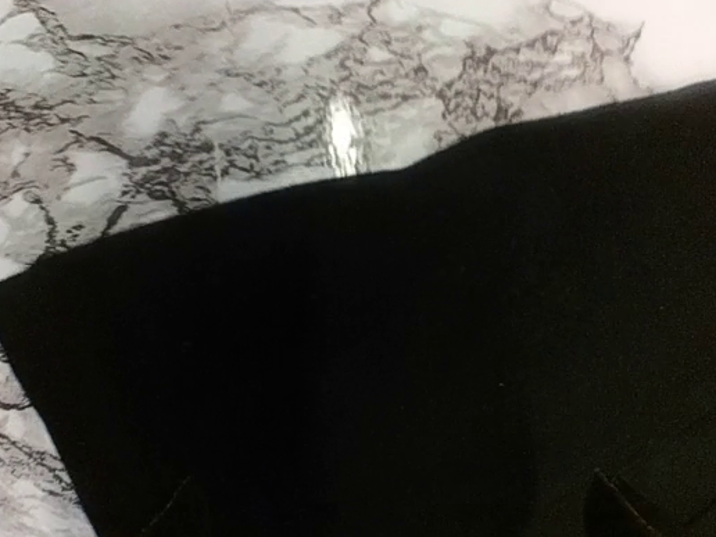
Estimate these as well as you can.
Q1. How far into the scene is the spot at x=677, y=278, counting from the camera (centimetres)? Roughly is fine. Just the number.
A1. 13

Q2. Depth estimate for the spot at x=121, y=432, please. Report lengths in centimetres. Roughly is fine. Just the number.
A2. 11

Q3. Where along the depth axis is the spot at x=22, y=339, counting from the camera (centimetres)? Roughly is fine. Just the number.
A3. 11

